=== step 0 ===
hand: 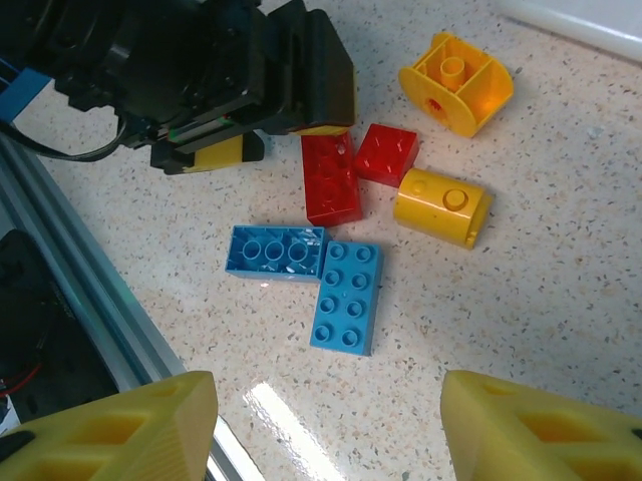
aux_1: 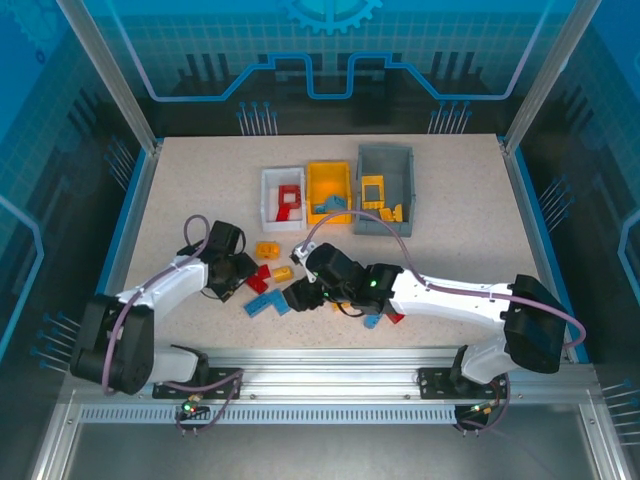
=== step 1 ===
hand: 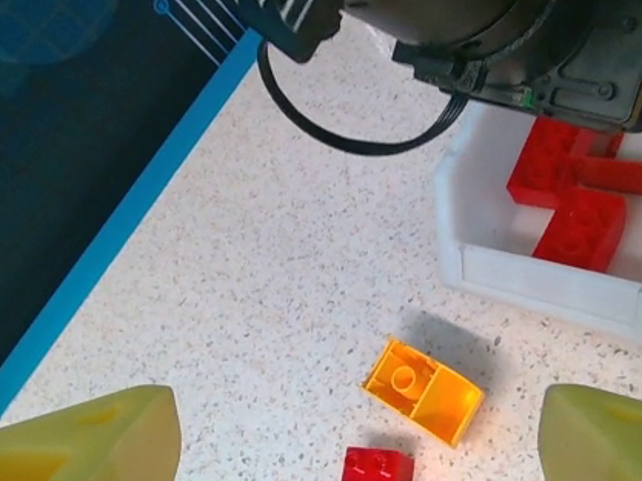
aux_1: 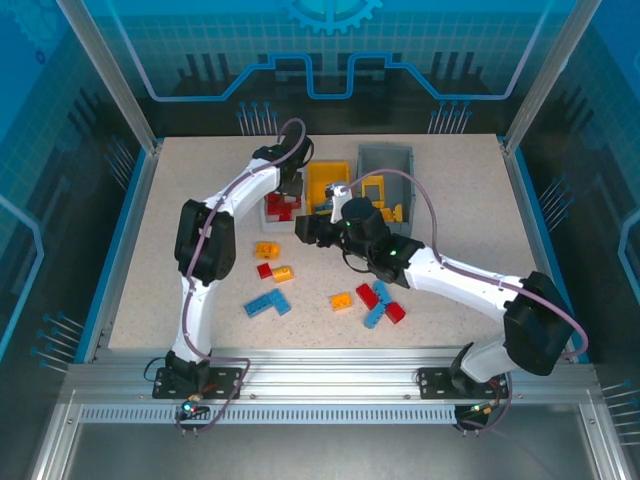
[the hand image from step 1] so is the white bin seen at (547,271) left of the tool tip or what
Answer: No
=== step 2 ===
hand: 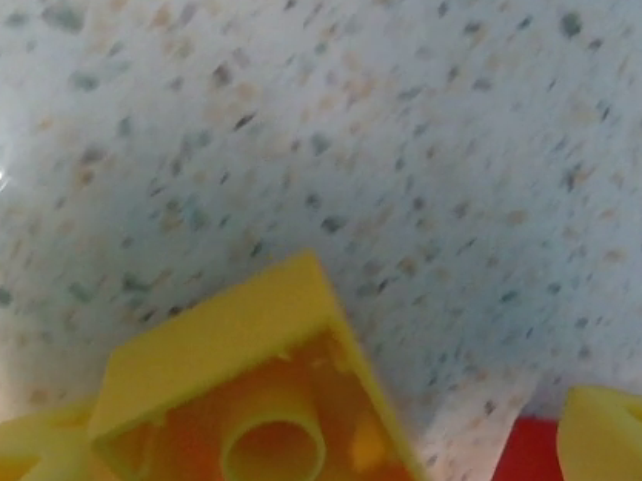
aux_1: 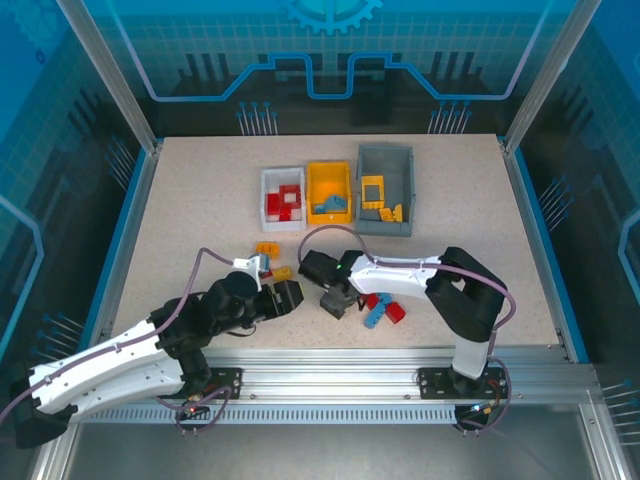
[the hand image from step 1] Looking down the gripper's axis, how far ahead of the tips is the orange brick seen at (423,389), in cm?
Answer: That'd be 16.0 centimeters.
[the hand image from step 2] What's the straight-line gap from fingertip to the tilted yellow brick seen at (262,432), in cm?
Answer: I estimate 2.0 centimeters.
